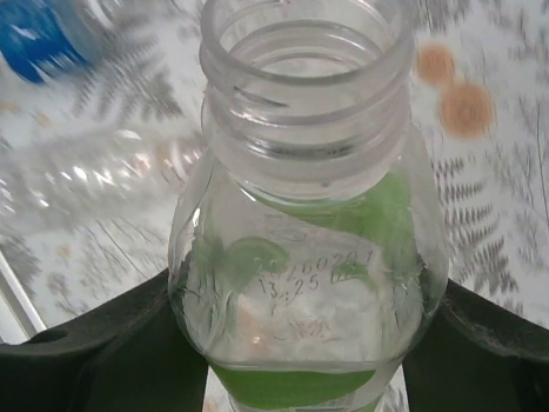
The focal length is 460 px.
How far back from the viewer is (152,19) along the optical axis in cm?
36.8

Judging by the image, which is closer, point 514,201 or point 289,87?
point 289,87

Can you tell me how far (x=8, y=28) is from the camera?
0.321 meters

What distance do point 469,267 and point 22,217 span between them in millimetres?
357

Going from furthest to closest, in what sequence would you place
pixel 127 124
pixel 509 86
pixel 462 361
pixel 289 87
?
pixel 127 124 → pixel 509 86 → pixel 289 87 → pixel 462 361

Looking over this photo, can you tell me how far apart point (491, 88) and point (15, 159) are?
0.380 meters

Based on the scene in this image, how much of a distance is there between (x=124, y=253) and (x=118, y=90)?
0.427 feet

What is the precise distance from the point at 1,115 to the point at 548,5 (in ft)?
1.428

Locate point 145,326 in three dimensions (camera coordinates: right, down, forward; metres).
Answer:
(-0.023, 0.021, 0.085)

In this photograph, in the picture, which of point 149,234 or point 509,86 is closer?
point 509,86

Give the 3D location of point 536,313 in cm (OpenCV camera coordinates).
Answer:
(19.4, 8.0, 32.8)

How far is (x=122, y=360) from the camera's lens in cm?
7.3

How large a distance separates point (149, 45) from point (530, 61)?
0.953 ft

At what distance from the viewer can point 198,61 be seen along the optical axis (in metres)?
0.363

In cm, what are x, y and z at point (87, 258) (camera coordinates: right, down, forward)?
(-15.0, 4.2, 38.5)

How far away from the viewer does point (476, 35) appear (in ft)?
1.073

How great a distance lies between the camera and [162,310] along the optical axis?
96 mm

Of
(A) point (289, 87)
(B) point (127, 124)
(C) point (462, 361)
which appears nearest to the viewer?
(C) point (462, 361)

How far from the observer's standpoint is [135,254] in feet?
1.240

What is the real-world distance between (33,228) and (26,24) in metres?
0.161

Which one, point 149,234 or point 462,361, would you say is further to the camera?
point 149,234

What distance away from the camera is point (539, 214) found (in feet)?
1.067

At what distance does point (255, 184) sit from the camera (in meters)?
0.123
